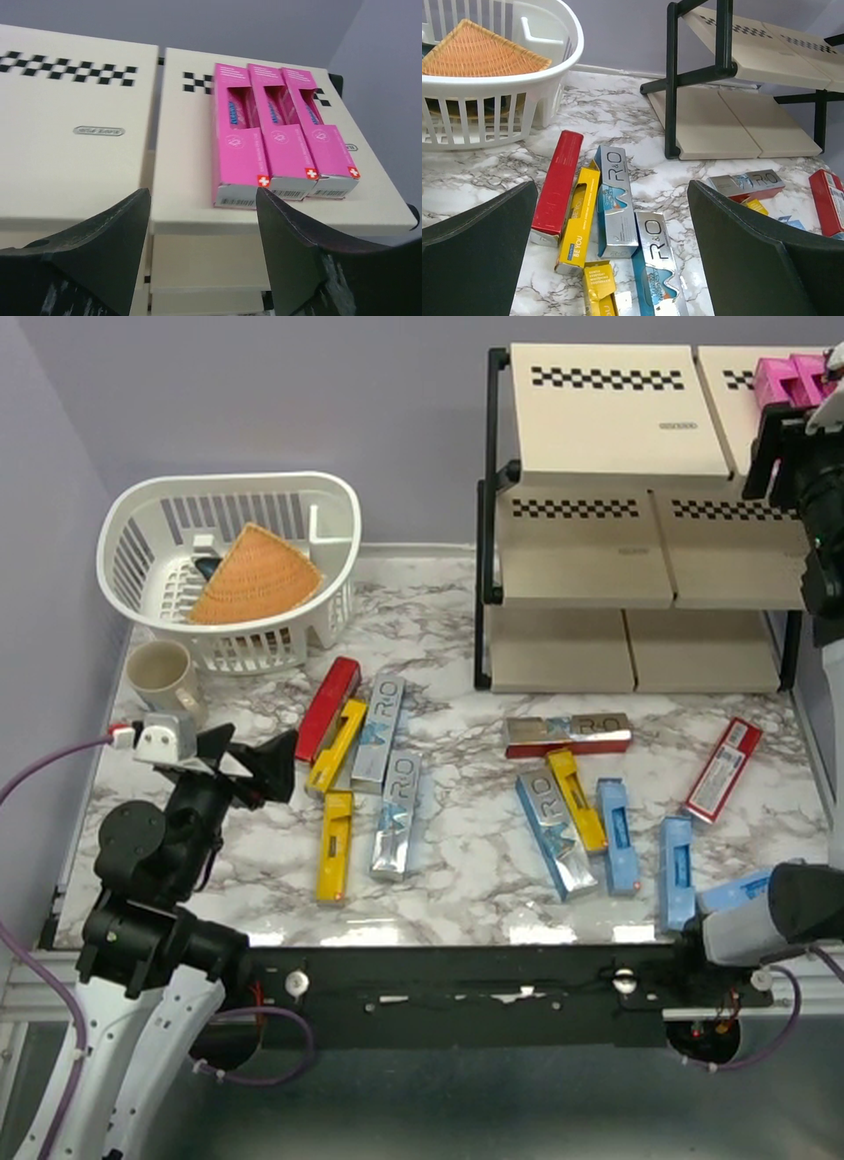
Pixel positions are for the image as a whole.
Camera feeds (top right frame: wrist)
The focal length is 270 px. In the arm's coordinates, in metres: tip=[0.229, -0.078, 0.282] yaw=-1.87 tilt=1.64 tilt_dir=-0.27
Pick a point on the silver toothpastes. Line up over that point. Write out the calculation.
Silver toothpastes: at (615, 205)
Where the gripper would land: (554, 312)
Error right in the picture ≈ 0.064 m
Error up in the picture ≈ 0.142 m
Picture right, in the arm's axes = (cos(yaw), sin(yaw)) = (cos(-1.87), sin(-1.87)) = (-0.295, -0.956)
Picture up, in the arm's axes = (-sin(yaw), cos(yaw)) = (0.956, -0.295)
Move = error right × picture right + error up × picture up = 0.064 × (-0.295, -0.956) + 0.142 × (0.956, -0.295) = (0.117, -0.103) m
Target = tip + move = (0.229, -0.078) + (0.117, -0.103) = (0.346, -0.181) m
Length of the move = √(0.117² + (-0.103)²) = 0.156 m
Already lined up (within 0.02 m)? 0.156 ≥ 0.02, so no
